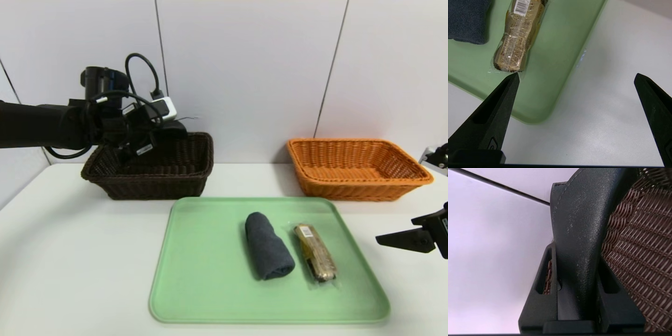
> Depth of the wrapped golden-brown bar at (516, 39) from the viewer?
20.7 cm
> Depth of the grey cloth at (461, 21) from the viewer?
20.2 cm
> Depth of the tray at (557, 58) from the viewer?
23.1 cm
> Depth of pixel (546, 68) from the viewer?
23.3 cm
